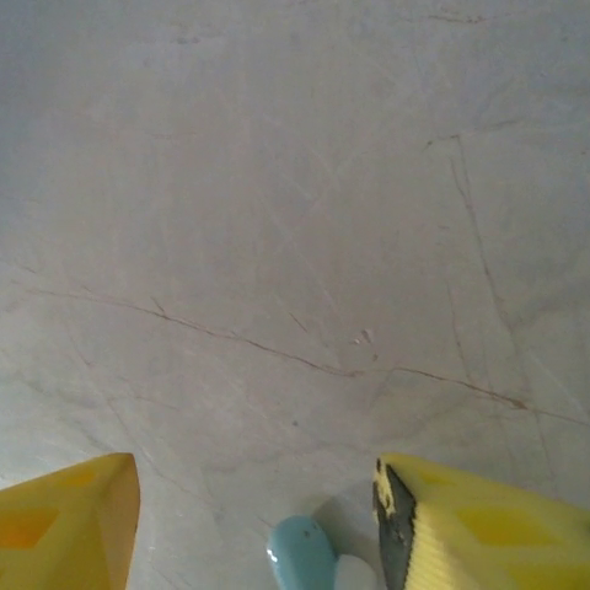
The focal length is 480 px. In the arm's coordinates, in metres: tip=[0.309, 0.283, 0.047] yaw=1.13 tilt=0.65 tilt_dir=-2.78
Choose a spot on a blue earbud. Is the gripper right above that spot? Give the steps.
Blue earbud: pixel (302, 557)
Spot straight below the gripper: (321, 430)
Offset right in the image ≈ -0.001 m
Offset up in the image ≈ -0.028 m
Image right, in the arm's axes = (cos(yaw), sin(yaw)) = (cos(1.13), sin(1.13)) = (0.427, 0.904)
Image up, in the arm's axes = (-sin(yaw), cos(yaw)) = (-0.904, 0.427)
Move = offset right × image right + offset up × image up = -0.001 × (0.427, 0.904) + (-0.028) × (-0.904, 0.427) = (0.025, -0.013) m
New position = tip + move = (0.309, 0.283) + (0.025, -0.013) = (0.334, 0.270) m
Length of the move = √(0.025² + (-0.013)²) = 0.028 m
Lined up (within 0.02 m)? 0.028 ≥ 0.02, so no
